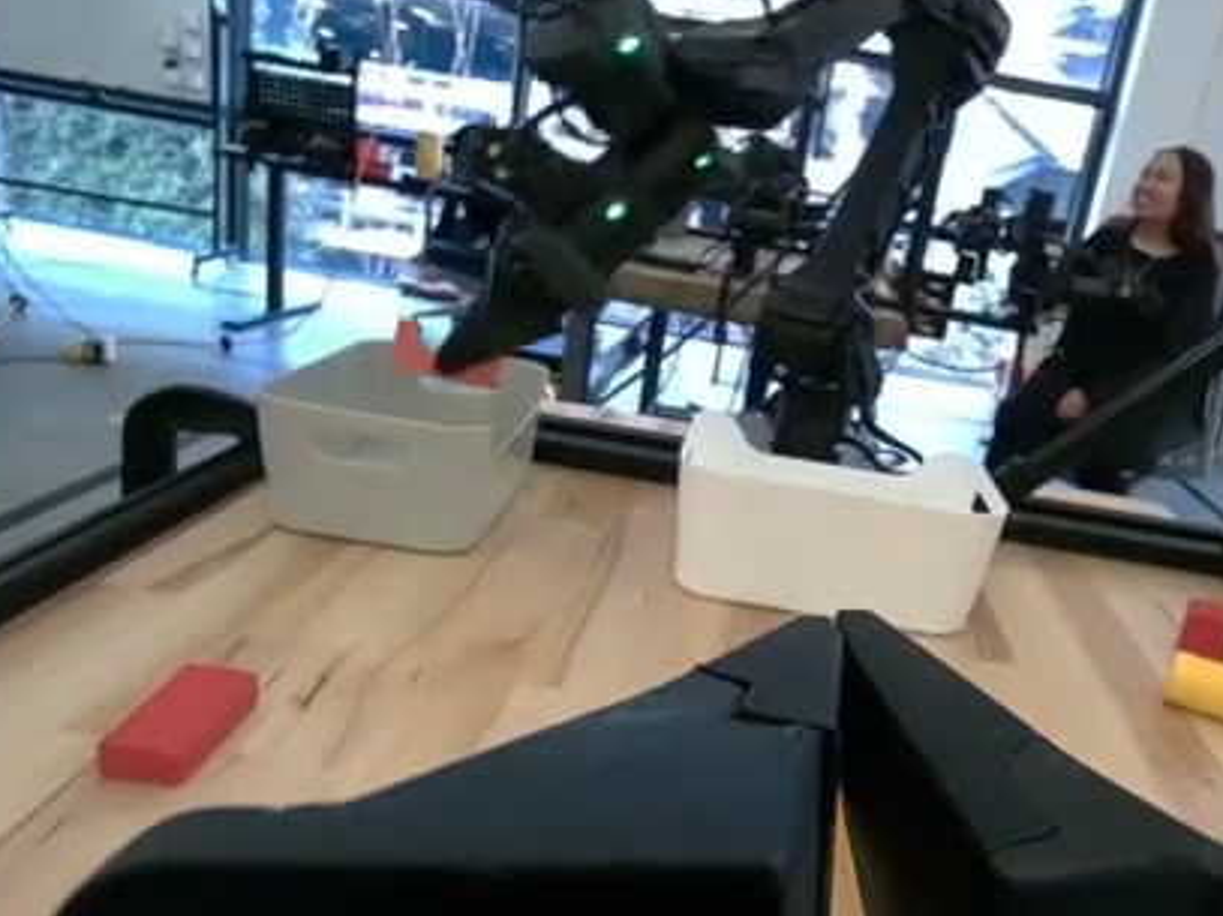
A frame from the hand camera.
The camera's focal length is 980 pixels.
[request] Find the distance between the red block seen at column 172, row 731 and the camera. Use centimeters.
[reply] around 37.3 centimeters
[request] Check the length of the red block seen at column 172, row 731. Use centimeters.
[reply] around 5.9 centimeters
